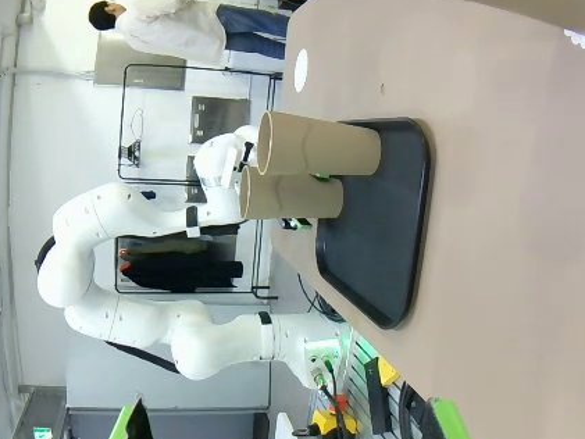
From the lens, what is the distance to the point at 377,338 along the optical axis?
671mm

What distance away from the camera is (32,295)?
4080 mm

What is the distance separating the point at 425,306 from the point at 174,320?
67.4cm

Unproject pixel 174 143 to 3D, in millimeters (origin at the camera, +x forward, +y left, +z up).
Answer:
(4256, 1013, 665)

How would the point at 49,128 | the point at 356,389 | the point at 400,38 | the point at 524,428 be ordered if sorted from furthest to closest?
the point at 49,128 → the point at 356,389 → the point at 400,38 → the point at 524,428

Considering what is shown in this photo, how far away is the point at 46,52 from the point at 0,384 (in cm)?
298.0

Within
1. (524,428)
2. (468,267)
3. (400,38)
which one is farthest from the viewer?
(400,38)

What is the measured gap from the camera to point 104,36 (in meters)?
4.008

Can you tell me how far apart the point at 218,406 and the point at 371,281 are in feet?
14.043

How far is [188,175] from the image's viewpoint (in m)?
4.314

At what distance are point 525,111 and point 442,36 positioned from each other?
17.8 centimetres

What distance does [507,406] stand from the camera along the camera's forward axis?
40.0 cm

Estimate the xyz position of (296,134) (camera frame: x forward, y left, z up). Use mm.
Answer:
(636, -5, 109)

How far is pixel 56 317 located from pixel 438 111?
14.438ft

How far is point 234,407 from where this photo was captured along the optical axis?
4.592m

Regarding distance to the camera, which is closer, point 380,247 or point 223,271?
point 380,247

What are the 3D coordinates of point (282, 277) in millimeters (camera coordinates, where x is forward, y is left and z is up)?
(4277, 82, -489)

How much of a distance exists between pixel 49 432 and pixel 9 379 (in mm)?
659

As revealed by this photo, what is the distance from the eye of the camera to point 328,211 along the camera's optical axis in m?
0.813

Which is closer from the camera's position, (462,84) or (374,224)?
(462,84)

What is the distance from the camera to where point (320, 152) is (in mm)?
649

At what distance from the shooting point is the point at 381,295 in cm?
65.8

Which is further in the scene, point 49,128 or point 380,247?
point 49,128
